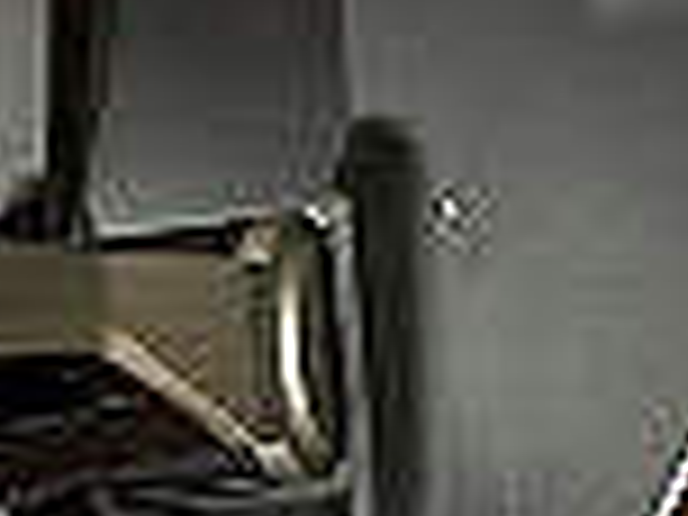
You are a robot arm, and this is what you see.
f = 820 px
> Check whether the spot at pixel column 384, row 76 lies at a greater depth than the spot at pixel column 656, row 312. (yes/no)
Yes
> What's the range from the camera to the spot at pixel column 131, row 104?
Somewhere near 52.0 cm.
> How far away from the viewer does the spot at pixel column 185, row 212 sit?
About 48.1 cm from the camera.
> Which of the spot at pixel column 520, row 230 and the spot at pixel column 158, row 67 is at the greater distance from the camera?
I think the spot at pixel column 158, row 67.
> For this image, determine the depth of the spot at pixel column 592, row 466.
Depth: 35.7 cm.
